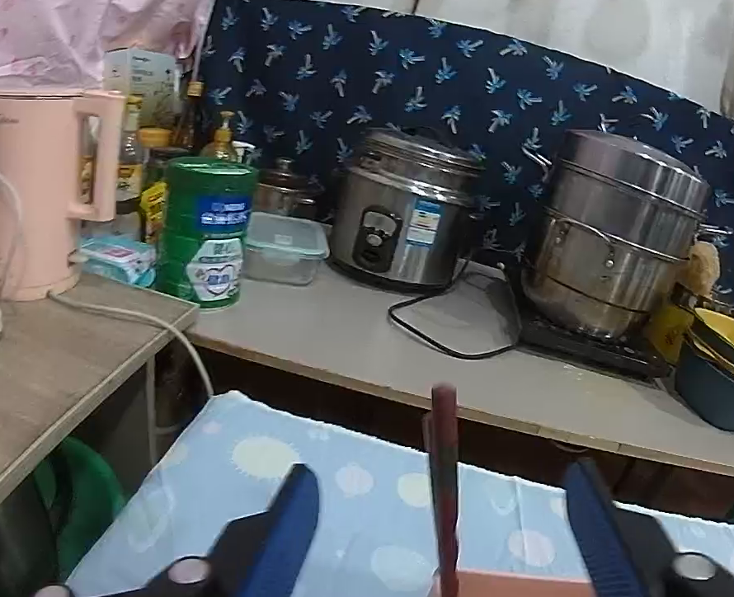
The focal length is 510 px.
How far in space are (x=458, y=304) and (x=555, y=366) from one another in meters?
0.222

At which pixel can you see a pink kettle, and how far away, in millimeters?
(42, 196), 487 millimeters

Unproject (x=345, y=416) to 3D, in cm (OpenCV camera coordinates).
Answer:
(-2.8, 14.7, 62.3)

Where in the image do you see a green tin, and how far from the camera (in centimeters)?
(208, 237), 62.4 centimeters

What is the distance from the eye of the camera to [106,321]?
0.524 meters

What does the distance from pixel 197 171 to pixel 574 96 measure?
0.790m

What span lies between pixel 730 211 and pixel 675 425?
0.599 m

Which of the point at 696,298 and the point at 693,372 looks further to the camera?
the point at 696,298

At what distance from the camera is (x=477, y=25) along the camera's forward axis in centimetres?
105.1

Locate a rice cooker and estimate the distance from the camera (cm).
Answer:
(402, 212), 82.2 cm

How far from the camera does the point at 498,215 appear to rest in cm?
110.8

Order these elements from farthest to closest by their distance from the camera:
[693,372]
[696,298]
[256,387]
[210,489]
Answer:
1. [696,298]
2. [693,372]
3. [256,387]
4. [210,489]

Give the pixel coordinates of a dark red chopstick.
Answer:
(444, 527)

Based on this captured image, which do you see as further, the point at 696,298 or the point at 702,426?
the point at 696,298

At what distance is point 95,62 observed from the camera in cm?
82.0

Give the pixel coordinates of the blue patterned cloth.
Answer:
(306, 592)

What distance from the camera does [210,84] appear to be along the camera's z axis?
43.30 inches

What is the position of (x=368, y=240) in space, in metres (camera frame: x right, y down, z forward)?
(0.001, -0.097, 0.844)

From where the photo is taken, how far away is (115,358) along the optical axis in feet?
1.516

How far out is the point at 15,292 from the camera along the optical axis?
500 millimetres

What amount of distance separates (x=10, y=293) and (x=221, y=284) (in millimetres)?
285

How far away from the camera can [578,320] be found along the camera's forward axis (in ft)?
2.519

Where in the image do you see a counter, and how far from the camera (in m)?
[355, 337], 0.691 m
